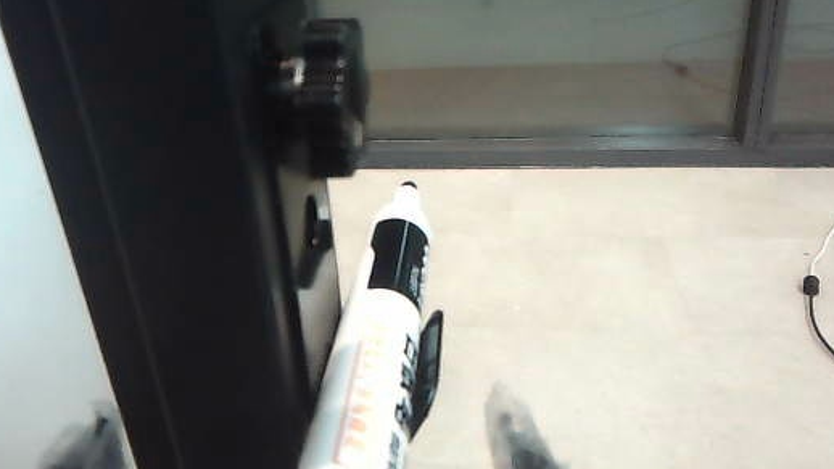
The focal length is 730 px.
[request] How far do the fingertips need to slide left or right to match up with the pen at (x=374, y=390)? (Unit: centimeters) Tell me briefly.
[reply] Should be 0.9 centimeters right.
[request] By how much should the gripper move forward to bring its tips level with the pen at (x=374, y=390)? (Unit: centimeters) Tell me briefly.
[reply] 1.3 centimeters or so.
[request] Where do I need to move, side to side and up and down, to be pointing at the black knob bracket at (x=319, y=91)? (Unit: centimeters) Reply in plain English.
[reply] Needs 0.1 centimeters right and 3.8 centimeters up to point at the black knob bracket at (x=319, y=91).
